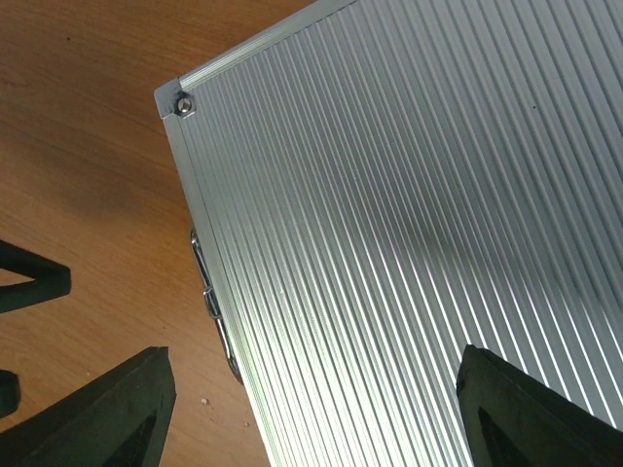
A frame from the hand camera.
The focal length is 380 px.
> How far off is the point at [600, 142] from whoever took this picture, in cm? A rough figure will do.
~13cm
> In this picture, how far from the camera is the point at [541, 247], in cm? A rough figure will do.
~13cm
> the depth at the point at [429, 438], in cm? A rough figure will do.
~14cm
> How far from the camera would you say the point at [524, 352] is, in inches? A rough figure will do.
~5in
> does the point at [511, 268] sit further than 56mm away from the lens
yes
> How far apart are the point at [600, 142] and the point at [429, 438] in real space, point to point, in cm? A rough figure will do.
~12cm
